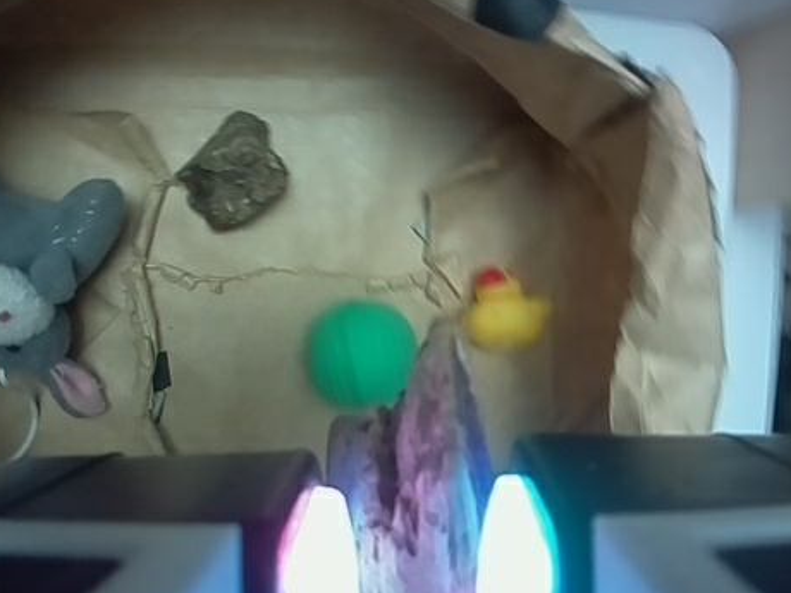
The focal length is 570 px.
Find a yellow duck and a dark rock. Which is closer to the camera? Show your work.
Yellow duck: at (508, 320), depth ≈ 21.0 cm
Dark rock: at (236, 176), depth ≈ 18.4 cm
Depths: 18.4 < 21.0
Closer: dark rock
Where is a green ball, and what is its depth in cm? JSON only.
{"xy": [361, 348], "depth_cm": 19.0}
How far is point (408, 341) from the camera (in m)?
0.20
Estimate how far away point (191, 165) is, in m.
0.18
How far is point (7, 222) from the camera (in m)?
0.17
